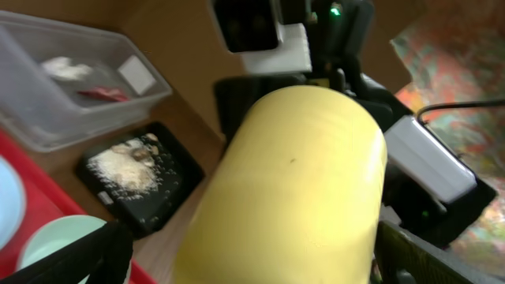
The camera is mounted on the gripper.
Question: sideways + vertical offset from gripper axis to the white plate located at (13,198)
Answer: 29 centimeters to the left, then 12 centimeters down

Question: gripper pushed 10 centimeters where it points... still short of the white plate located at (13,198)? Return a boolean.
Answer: true

